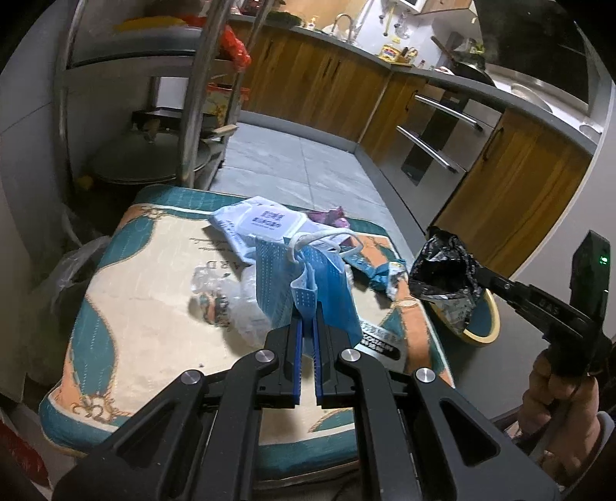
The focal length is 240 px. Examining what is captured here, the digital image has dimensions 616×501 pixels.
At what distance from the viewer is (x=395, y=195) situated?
1.129 m

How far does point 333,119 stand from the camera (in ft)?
4.949

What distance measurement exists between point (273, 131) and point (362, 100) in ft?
2.229

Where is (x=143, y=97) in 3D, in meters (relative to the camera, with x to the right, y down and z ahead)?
(-0.617, -0.592, 0.592)

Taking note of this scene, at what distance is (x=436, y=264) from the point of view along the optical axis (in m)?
0.215

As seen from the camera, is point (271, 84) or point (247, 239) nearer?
point (247, 239)

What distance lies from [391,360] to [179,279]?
281mm

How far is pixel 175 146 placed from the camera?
1.634ft

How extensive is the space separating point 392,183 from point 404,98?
56.1cm

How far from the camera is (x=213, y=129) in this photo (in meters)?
0.656

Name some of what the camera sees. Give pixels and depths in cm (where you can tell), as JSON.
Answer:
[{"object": "clear plastic bag", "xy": [65, 278]}, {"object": "blue-white wrapper", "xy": [385, 271], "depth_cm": 35.7}, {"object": "patterned cushion", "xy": [134, 308], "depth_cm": 21.1}, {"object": "bin", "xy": [481, 328], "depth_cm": 41.3}, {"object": "blue face mask", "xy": [303, 278], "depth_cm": 11.4}, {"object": "purple wrapper", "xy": [330, 217], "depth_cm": 33.6}]

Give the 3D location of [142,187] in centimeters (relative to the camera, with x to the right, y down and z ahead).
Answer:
(-32.1, -12.9, 37.3)

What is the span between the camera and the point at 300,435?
18.0 cm

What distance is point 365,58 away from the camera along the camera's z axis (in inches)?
45.97

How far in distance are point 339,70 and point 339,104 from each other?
0.258 metres

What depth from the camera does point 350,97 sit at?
138.6 cm

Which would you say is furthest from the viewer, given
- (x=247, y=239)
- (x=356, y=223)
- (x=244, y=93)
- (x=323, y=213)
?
(x=244, y=93)

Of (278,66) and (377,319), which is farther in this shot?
(278,66)
